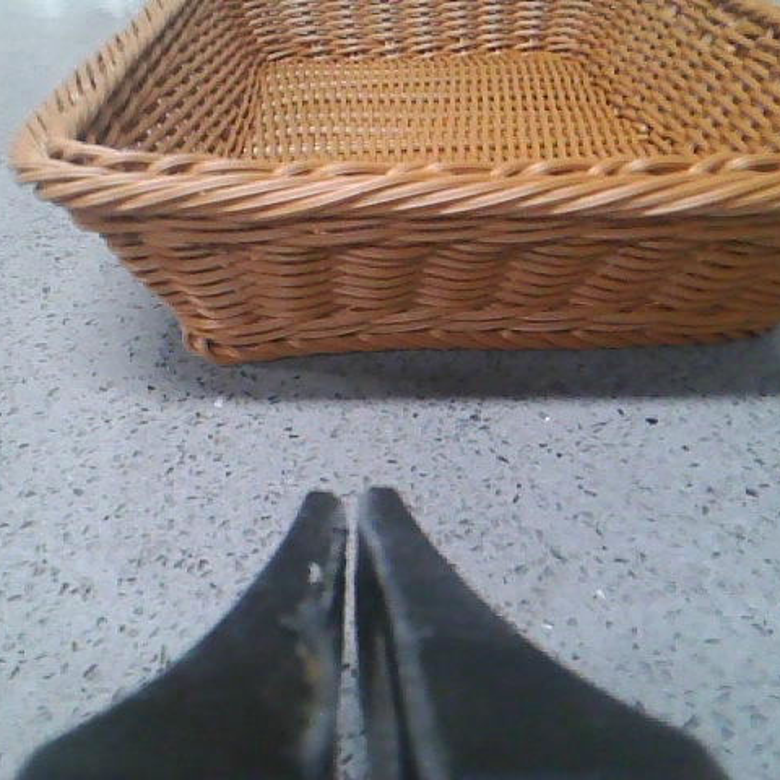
**The empty brown wicker basket at (476, 244) on the left side of the tool?**
No.

**What's the approach distance from the fingertips to the empty brown wicker basket at (476, 244)?**
It's 8.7 cm.

**In the image, to point at the empty brown wicker basket at (476, 244), up or down for the end effector?**
Should be up.

